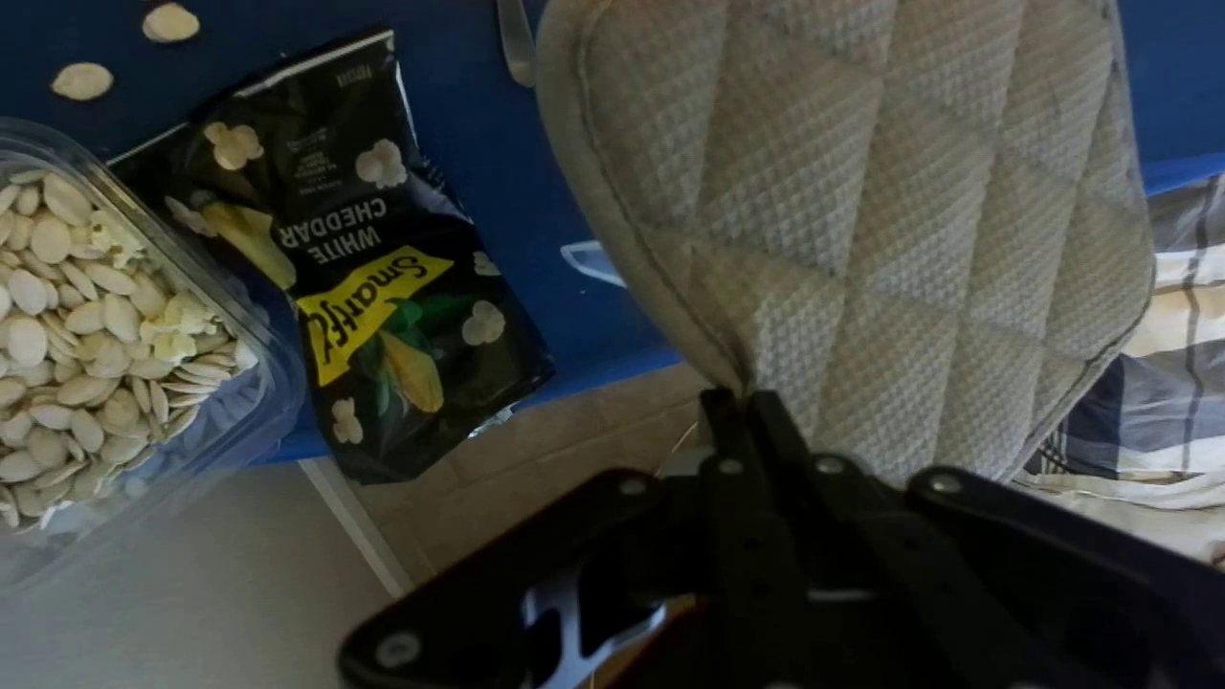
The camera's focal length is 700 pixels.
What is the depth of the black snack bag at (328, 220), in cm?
28.0
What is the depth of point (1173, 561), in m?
0.100
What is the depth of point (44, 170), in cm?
24.4
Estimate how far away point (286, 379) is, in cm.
28.0
